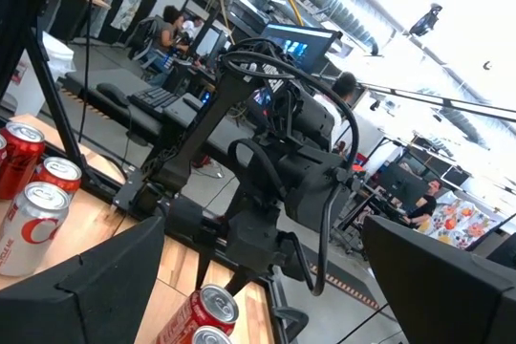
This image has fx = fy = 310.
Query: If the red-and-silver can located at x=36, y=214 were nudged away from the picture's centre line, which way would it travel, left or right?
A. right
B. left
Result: B.
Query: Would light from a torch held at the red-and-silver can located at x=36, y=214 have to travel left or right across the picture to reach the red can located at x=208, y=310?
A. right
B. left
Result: A.
